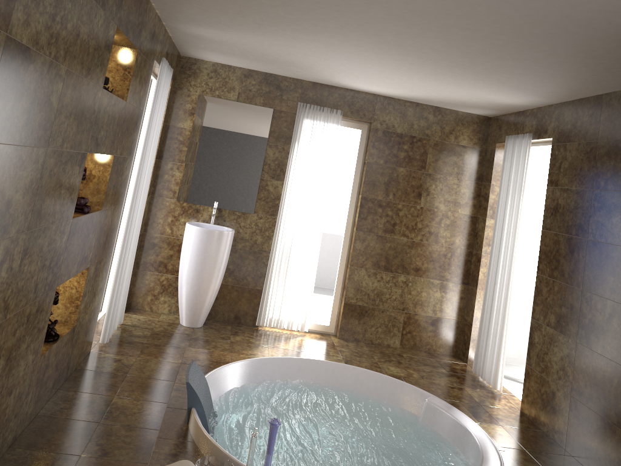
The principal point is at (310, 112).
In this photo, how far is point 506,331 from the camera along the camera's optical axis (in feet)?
14.8

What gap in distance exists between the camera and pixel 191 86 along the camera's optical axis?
5.29 meters

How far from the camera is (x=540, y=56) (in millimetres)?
3284

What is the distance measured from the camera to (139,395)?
3261 millimetres

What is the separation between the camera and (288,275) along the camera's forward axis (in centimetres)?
517

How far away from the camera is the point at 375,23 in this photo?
3221 mm

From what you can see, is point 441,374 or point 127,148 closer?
point 127,148

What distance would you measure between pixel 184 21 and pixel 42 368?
2413 mm

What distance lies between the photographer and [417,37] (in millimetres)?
3337

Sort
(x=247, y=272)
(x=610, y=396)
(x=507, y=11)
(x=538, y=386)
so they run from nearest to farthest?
(x=507, y=11) < (x=610, y=396) < (x=538, y=386) < (x=247, y=272)

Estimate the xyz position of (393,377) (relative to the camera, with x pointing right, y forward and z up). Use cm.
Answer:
(60, 377, -191)

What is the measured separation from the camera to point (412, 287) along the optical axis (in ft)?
17.6

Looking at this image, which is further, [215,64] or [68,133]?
[215,64]

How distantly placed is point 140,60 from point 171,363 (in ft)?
7.27

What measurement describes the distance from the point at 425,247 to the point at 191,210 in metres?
2.41

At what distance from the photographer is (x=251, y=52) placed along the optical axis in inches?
181

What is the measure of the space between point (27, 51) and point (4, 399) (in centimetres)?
158

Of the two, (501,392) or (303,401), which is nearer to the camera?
(303,401)

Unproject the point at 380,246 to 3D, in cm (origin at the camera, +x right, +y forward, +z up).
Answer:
(72, 536, -137)

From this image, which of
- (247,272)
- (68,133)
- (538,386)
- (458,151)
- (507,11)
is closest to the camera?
(68,133)

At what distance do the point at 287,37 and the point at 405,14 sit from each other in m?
1.18

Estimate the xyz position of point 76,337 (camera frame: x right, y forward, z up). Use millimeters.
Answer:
(-1492, 3345, -1437)

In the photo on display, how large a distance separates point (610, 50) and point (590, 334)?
195 centimetres
